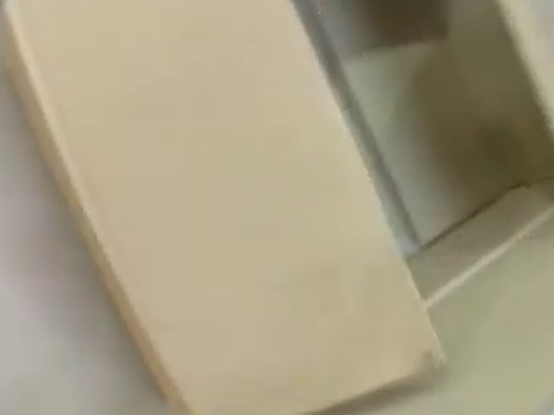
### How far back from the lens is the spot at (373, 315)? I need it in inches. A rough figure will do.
around 10 inches

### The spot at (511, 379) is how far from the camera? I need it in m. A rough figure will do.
around 0.25 metres

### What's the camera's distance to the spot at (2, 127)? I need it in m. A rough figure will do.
around 0.37 metres

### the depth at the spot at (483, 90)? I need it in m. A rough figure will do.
around 0.51 metres

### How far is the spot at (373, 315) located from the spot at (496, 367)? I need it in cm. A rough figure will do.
around 6 centimetres

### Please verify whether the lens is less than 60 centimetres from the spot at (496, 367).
yes

